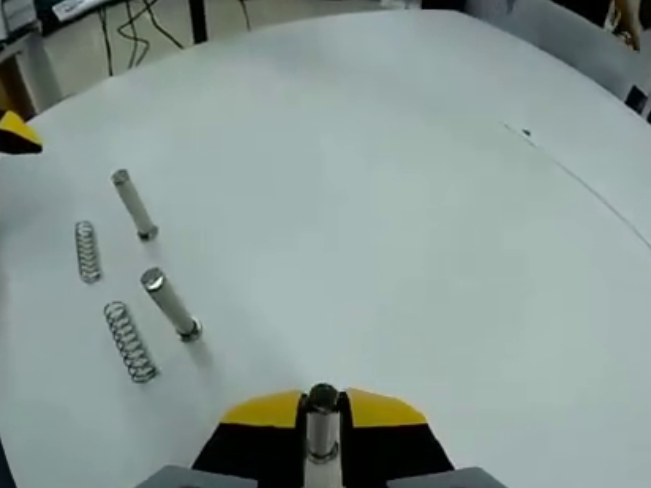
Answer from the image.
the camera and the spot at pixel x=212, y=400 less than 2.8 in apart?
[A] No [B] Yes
A
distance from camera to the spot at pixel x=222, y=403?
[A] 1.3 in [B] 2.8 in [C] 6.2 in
C
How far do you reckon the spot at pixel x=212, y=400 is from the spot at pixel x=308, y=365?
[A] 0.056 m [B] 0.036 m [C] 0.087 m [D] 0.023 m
A
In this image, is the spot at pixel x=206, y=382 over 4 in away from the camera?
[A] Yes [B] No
A
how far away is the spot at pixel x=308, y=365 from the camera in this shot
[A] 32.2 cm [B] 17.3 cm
B
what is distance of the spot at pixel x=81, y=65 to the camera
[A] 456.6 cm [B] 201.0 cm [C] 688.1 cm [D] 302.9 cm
B
